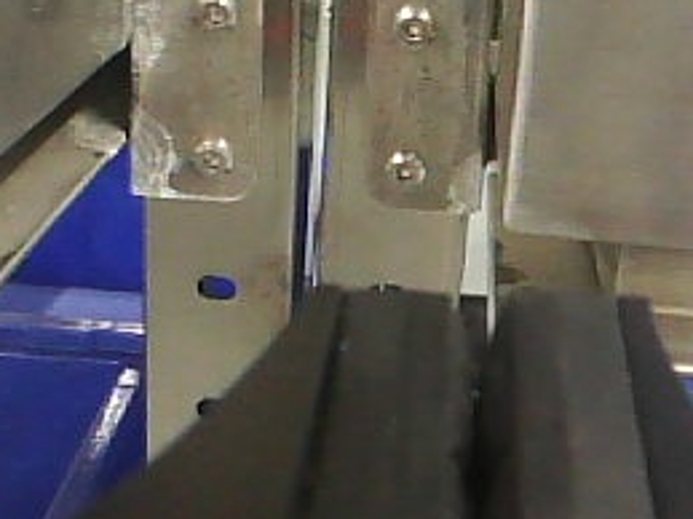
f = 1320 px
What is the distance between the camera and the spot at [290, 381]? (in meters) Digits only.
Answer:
0.100
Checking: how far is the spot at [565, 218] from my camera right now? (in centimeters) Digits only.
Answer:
28.6
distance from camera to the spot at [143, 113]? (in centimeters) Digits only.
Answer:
40.6
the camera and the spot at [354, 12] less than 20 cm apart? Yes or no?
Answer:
no
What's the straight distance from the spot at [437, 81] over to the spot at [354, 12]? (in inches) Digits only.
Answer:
1.3
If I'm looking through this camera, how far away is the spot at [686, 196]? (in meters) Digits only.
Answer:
0.275
